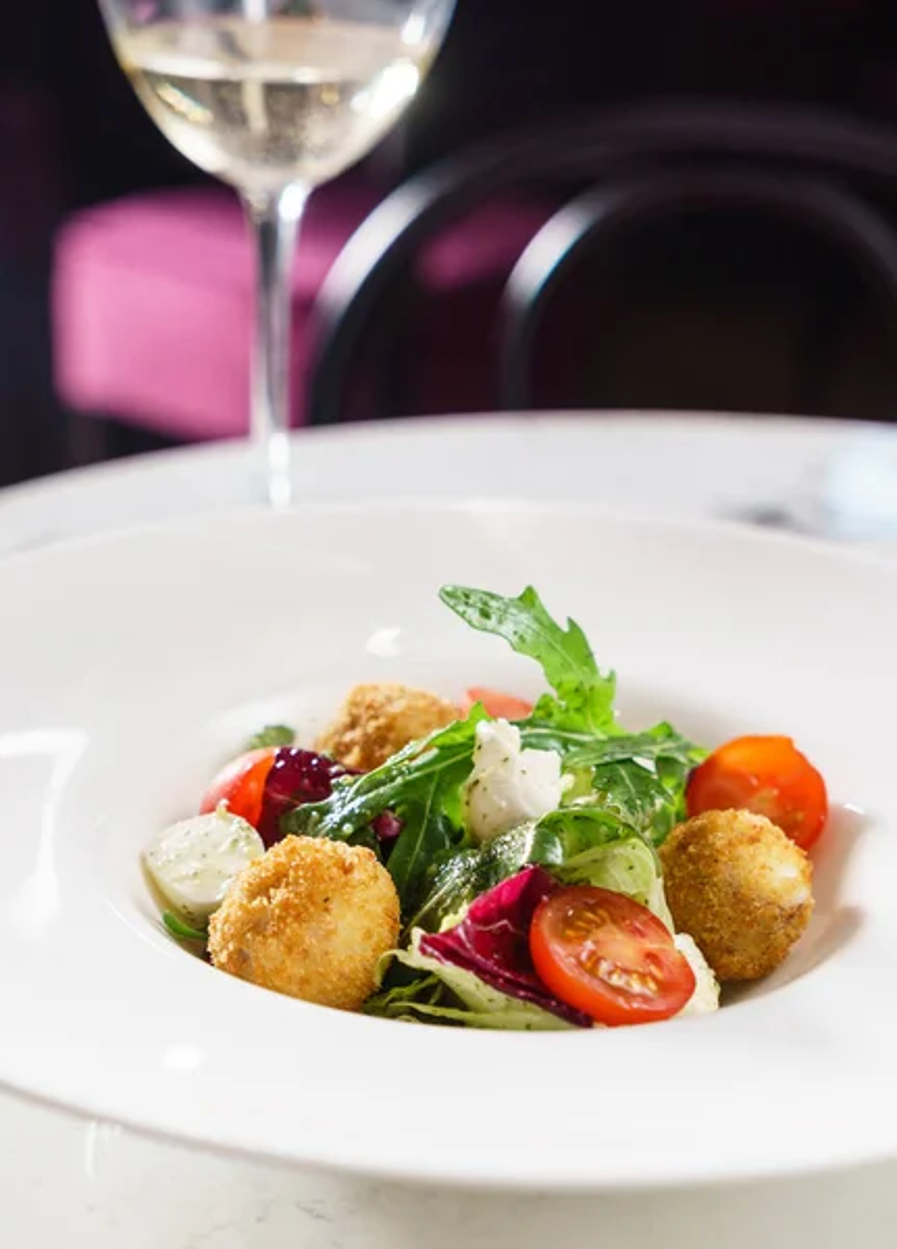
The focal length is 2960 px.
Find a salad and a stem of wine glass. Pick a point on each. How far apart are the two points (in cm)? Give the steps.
Salad: at (500, 850), depth ~ 59.1 cm
Stem of wine glass: at (273, 332), depth ~ 80.5 cm
Difference in the image plane ~ 13.7 cm
Depth difference = 80.5 - 59.1 = 21.4 cm
Total distance = sqrt(difference in the image plane**2 + depth difference**2) = sqrt(13.7**2 + 21.4**2) = 25.4 cm
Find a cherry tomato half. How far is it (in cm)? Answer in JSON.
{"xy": [608, 956], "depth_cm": 54.8}
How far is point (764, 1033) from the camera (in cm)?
50.4
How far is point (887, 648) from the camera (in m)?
0.683
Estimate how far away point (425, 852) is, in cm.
61.2
